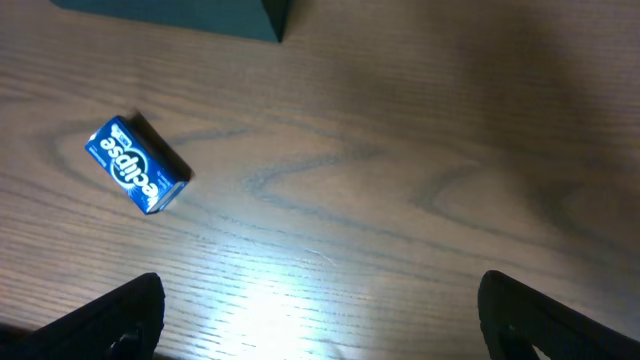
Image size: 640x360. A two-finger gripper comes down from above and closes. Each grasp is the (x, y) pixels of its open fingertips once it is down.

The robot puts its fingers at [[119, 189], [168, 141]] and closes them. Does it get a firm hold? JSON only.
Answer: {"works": true}

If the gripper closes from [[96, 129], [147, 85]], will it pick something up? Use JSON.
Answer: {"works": false, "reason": "misses"}

